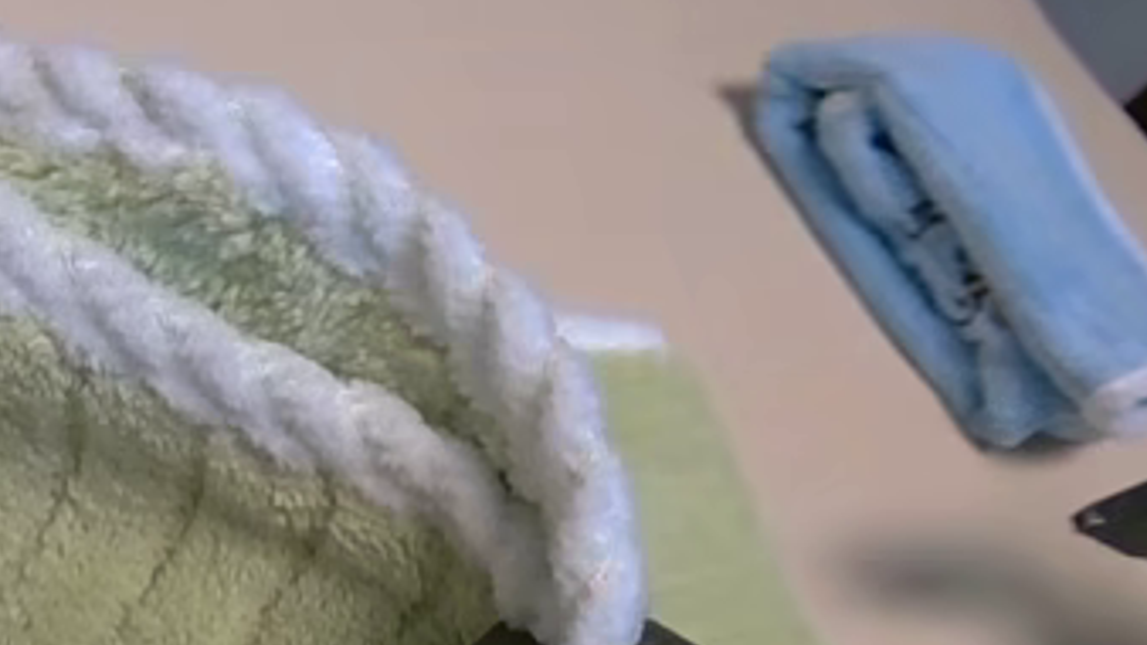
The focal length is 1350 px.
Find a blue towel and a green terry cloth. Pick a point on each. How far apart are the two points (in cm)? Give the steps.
Blue towel: pixel (931, 164), depth ≈ 41.6 cm
Green terry cloth: pixel (86, 453), depth ≈ 11.9 cm
Gap in the image plane ≈ 21.1 cm
Depth gap = 41.6 - 11.9 = 29.7 cm
Straight-line distance = √(gap in the image plane² + depth gap²) = √(21.1² + 29.7²) = 36.4 cm
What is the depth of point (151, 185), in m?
0.117
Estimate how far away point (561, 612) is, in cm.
10.5
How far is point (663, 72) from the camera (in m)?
0.449
